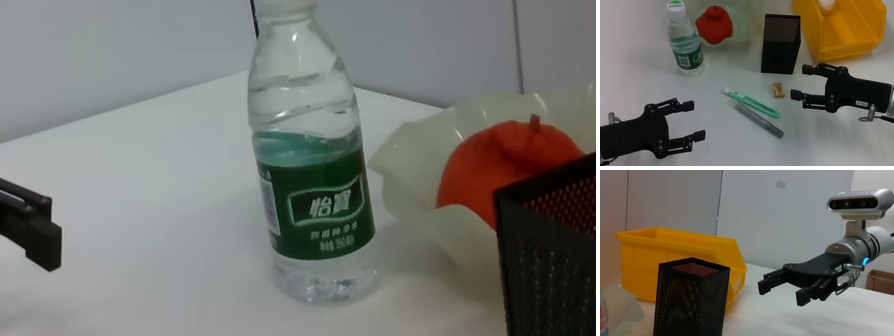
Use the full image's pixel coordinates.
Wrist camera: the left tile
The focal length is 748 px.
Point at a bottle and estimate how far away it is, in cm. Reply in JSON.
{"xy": [313, 185], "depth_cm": 38.6}
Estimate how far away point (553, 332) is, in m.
0.248
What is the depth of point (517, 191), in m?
0.263
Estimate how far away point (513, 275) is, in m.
0.259
